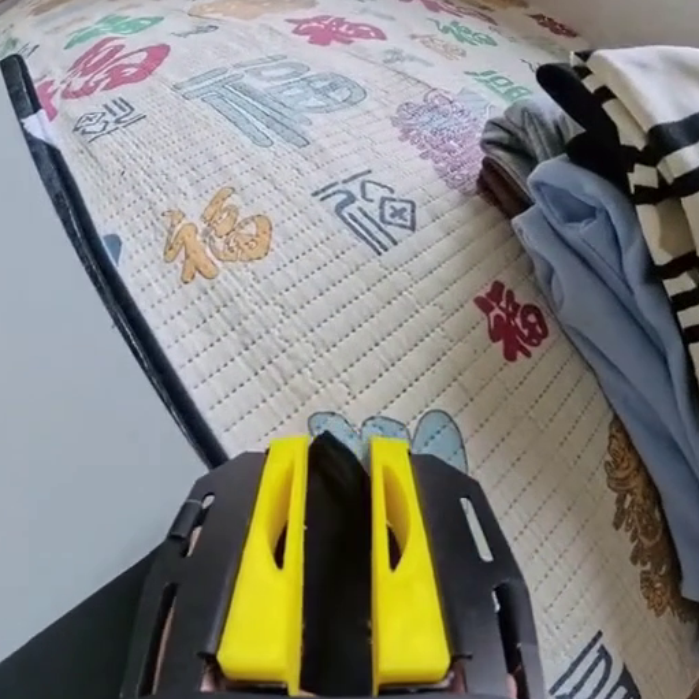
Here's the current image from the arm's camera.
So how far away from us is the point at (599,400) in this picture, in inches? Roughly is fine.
11 inches

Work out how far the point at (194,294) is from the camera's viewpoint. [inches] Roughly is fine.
10 inches

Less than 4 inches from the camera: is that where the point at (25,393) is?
nope

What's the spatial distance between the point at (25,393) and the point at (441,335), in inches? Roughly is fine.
11 inches

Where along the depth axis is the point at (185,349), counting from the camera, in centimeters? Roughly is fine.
24 centimeters

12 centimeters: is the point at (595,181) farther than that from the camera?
yep

